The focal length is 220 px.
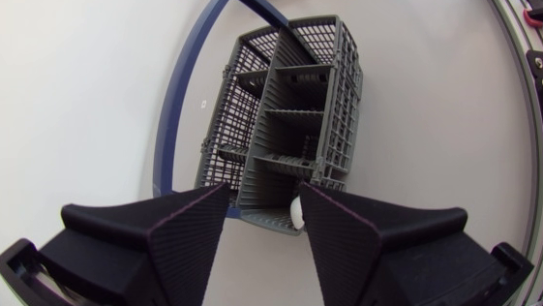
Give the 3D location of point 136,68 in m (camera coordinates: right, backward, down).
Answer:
(-0.434, -0.572, -0.263)

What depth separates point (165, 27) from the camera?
634 mm

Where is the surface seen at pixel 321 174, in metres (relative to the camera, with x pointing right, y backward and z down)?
(0.041, -0.176, 0.018)

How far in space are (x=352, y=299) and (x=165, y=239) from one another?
58 millimetres

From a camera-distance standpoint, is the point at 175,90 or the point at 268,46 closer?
the point at 175,90

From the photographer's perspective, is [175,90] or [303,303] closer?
[175,90]

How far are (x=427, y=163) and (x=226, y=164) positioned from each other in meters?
0.254

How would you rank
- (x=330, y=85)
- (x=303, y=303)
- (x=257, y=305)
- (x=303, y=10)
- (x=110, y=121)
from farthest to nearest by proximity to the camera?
1. (x=110, y=121)
2. (x=303, y=10)
3. (x=257, y=305)
4. (x=303, y=303)
5. (x=330, y=85)

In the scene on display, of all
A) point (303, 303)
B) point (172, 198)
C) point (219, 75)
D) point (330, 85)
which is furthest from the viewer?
point (219, 75)

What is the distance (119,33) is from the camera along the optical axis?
1.626 ft

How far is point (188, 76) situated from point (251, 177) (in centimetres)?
11.9

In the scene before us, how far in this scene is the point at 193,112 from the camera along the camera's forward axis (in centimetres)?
50.2

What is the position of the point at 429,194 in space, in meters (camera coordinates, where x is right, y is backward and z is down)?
(0.186, -0.208, 0.054)

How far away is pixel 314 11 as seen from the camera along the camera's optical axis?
0.354m

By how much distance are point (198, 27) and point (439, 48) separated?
310 mm

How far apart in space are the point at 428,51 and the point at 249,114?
0.281 meters

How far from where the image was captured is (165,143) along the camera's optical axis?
0.454 feet

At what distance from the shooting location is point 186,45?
0.144 metres

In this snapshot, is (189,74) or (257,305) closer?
(189,74)

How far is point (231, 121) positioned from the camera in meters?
0.282

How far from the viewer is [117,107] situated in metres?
0.537

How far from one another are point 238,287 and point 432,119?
0.389m

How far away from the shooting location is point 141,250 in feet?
0.132
